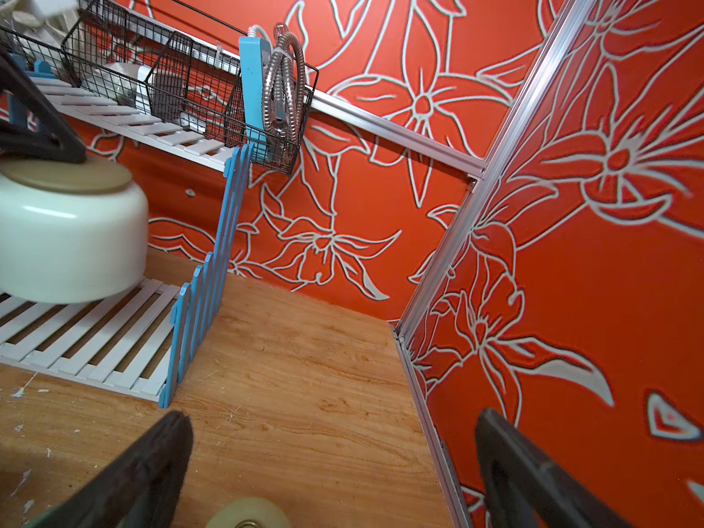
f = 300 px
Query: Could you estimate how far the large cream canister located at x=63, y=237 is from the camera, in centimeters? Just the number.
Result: 25.0
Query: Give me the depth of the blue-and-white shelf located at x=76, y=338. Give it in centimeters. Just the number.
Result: 37.2
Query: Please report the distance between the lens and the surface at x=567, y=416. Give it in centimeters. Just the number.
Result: 37.6
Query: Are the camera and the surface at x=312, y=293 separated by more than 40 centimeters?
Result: yes
